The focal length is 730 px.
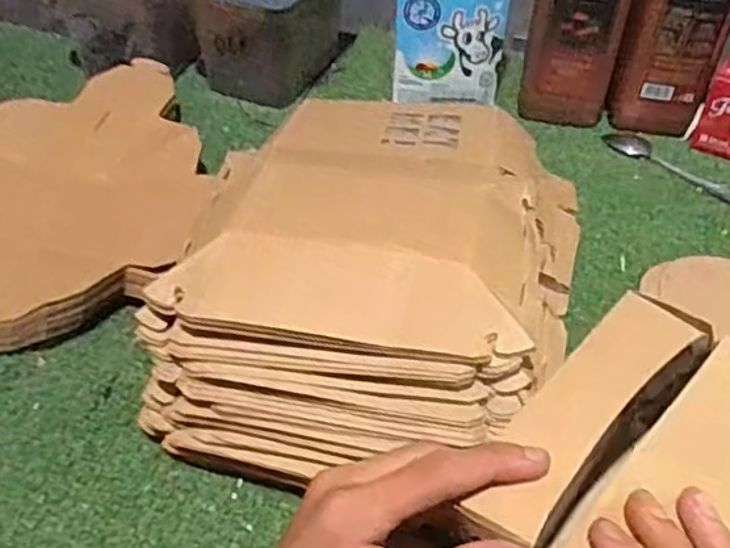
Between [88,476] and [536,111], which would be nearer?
[88,476]

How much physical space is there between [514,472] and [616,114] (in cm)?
45.4

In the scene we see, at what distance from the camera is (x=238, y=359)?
0.363m

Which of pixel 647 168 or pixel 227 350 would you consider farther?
pixel 647 168

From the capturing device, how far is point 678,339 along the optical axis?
1.081ft

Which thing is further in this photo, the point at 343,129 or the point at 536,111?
the point at 536,111

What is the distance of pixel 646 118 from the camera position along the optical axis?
0.631 meters

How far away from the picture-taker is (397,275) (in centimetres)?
35.8

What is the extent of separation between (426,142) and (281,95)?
0.227 meters

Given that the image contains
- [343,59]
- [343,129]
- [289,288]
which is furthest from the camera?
[343,59]

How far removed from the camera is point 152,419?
39.7 cm

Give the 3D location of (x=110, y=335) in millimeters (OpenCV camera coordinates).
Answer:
(-163, 40, 470)

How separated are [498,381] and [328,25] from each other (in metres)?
0.441

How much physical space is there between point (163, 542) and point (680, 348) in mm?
266

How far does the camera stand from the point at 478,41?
62.4 centimetres

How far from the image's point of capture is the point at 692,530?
0.283 metres

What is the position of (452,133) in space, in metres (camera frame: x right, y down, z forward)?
(0.059, -0.094, 0.491)

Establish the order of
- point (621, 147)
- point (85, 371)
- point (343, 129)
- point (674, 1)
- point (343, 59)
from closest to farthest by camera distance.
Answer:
point (85, 371) < point (343, 129) < point (674, 1) < point (621, 147) < point (343, 59)

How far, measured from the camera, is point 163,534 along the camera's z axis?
371mm

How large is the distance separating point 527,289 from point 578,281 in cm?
13.6

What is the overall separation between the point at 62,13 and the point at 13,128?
0.123m

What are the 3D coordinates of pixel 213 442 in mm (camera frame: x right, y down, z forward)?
(-78, 86, 375)

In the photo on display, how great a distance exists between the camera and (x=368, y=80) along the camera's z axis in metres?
0.695
